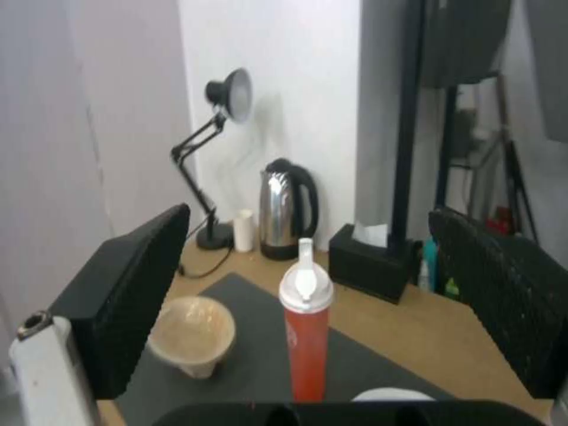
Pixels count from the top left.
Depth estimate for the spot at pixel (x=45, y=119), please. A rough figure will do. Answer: 103 cm
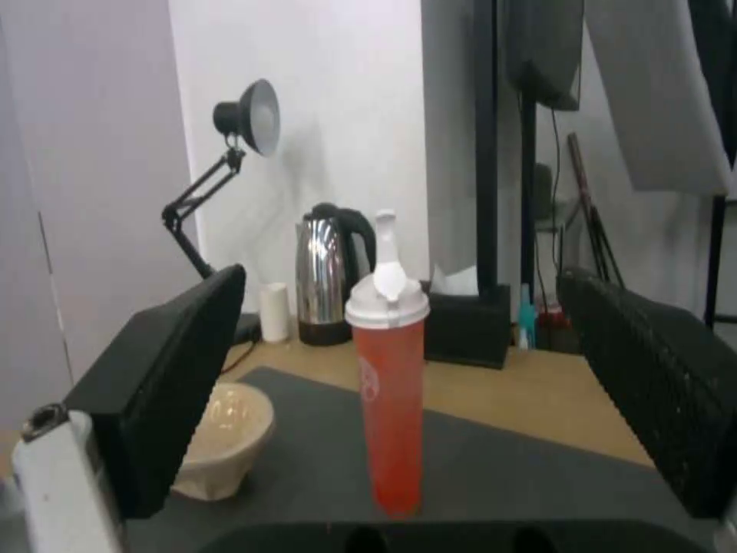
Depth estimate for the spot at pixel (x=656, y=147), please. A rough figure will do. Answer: 143 cm
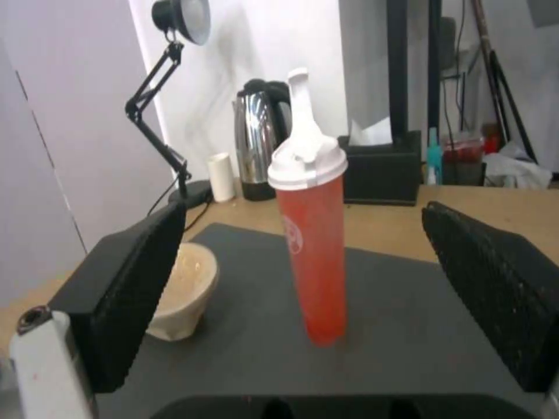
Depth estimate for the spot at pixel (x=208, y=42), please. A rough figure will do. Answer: 91 cm
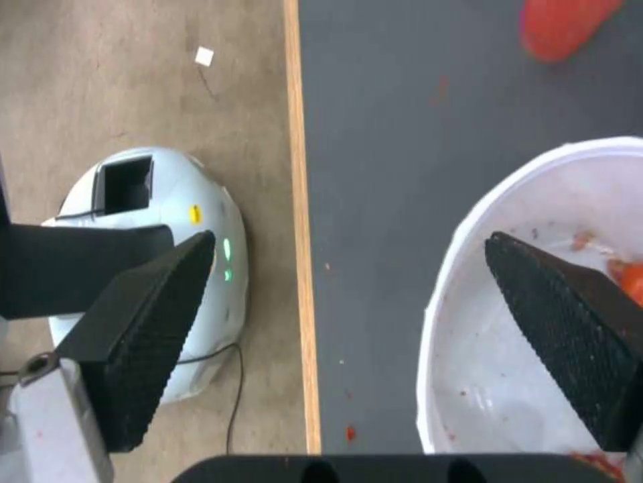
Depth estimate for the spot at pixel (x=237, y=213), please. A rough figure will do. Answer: 102 cm
